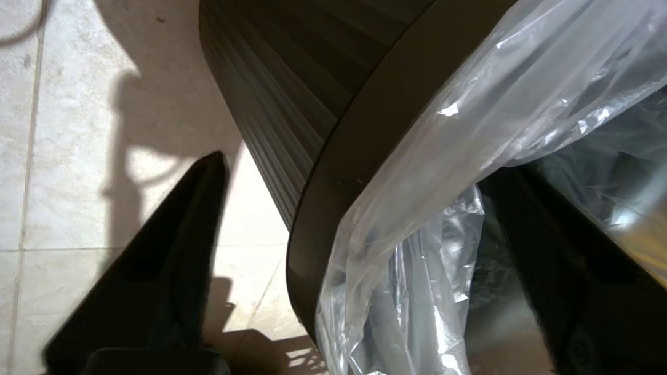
What depth would a depth sensor at the camera report for the spot at pixel (144, 55) (centimeters)?
Approx. 33.9 cm
Depth to the spot at pixel (143, 46), please. In centimeters, please.
Approx. 33.4 cm
Estimate how far from the lens the spot at pixel (133, 120) is. In centimeters, please.
Approx. 36.6 cm
How far is the spot at pixel (47, 48) from where the picture was taken (centimeters)?
Approx. 30.1 cm
From where this photo was taken, how far away is the spot at pixel (84, 128) (centimeters)?
Approx. 34.8 cm
what is distance between the spot at pixel (174, 38) and the spot at pixel (144, 55)
In centimeters, please.
Approx. 3.0 cm
Distance of the spot at pixel (192, 0) from the lens (centimeters)?
Approx. 33.3 cm
